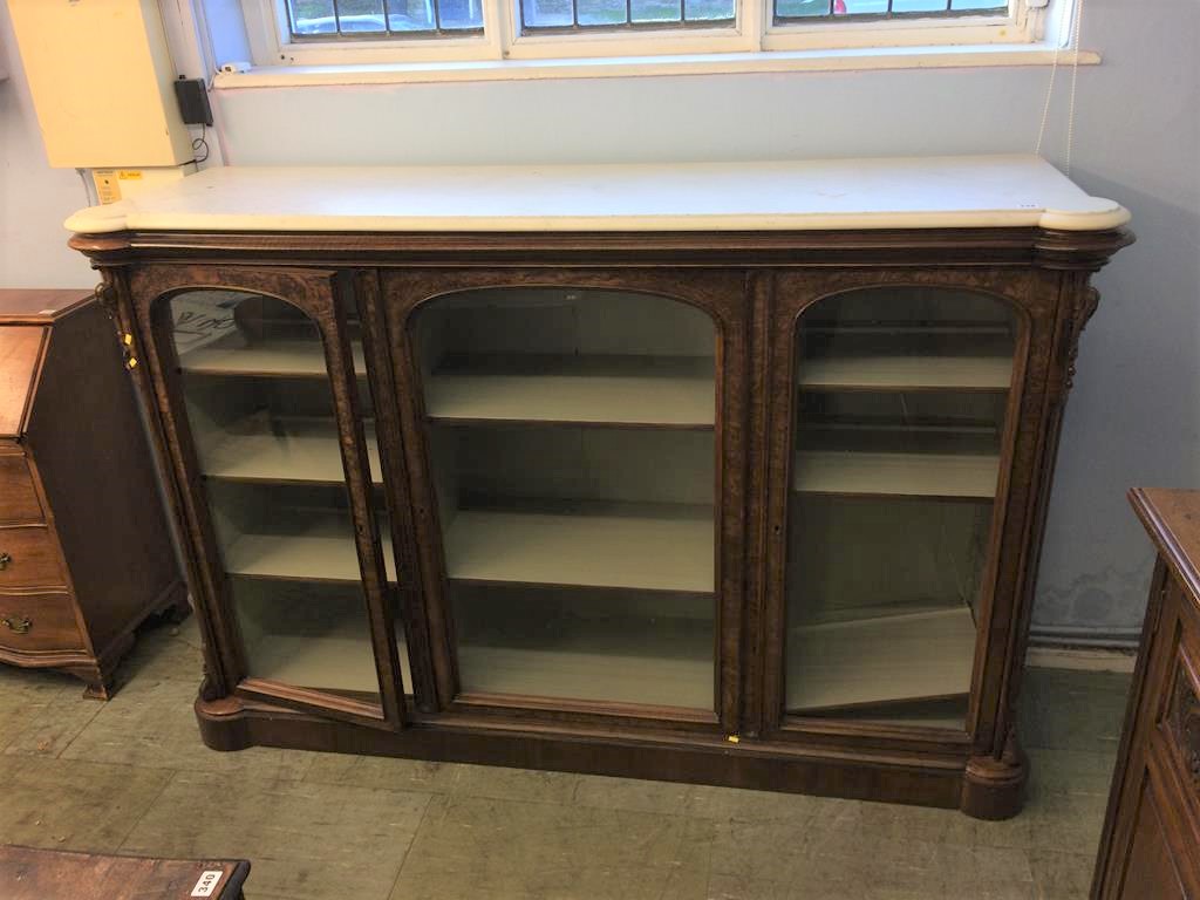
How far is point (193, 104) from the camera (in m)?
2.186
